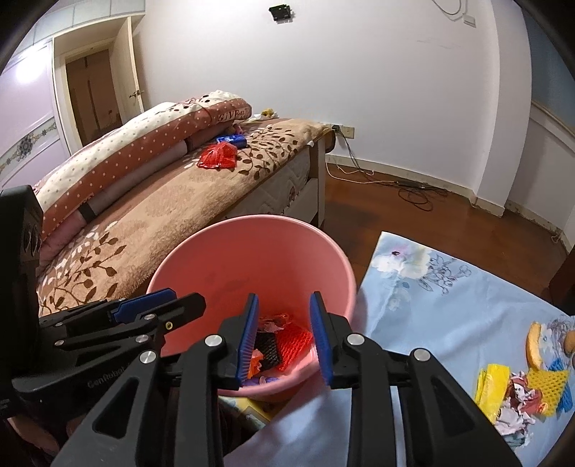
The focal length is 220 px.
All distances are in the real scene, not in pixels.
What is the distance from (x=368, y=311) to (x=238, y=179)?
1.242 feet

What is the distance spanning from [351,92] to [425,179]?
2.710ft

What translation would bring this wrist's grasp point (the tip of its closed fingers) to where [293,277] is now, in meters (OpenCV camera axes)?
(0.011, 0.014, 0.200)

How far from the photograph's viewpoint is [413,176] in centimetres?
138.3

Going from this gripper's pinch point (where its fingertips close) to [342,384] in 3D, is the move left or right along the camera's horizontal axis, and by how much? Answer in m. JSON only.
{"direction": "right", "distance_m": 0.018}

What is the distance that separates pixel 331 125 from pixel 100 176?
5.038 ft

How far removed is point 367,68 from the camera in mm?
1052

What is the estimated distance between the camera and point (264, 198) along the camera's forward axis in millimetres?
565

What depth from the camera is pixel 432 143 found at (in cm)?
117.3

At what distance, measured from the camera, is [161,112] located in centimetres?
47.5

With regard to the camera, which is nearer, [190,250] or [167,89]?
[190,250]

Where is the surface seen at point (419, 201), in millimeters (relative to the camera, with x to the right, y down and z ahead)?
(859, -274, 1224)

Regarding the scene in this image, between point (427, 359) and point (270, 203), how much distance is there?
0.57 meters

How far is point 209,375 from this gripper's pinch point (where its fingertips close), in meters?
0.08

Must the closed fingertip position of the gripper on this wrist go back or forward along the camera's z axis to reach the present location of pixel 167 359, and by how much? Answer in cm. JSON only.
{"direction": "back", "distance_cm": 6.2}

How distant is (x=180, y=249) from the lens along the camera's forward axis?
0.27 meters

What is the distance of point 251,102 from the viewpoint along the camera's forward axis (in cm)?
161.1

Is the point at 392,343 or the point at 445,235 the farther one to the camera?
the point at 445,235

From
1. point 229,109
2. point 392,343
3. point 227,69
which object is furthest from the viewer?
point 227,69

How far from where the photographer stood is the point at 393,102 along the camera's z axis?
3.745ft

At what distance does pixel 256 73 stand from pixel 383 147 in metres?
1.17

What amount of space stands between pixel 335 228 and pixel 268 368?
879 millimetres

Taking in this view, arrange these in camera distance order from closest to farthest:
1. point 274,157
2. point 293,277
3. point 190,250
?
point 190,250 < point 293,277 < point 274,157

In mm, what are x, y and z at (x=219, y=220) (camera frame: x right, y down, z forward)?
(-131, -46, 420)

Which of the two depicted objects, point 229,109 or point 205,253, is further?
point 229,109

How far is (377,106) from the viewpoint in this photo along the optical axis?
1212mm

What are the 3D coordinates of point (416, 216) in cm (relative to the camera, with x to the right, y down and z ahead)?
(75.9, -15.9, 112.3)
